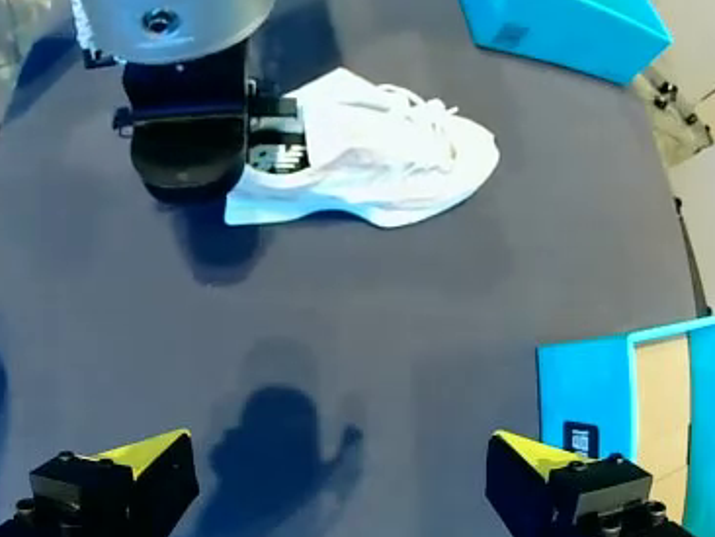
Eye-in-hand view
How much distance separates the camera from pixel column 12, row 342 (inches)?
Pixel column 12, row 342 sits about 12.4in away.
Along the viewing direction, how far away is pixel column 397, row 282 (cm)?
Depth: 40.3cm.
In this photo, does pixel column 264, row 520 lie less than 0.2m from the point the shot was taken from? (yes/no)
no
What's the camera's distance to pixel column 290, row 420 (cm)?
Maybe 35.5cm.
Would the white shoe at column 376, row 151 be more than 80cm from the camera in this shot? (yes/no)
no
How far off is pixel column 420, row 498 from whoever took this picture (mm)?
Close to 357mm.
